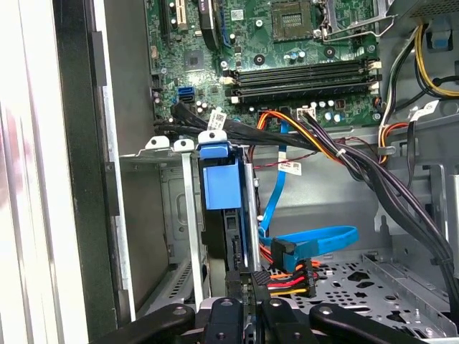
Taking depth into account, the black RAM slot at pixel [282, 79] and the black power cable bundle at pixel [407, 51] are 13 cm apart.
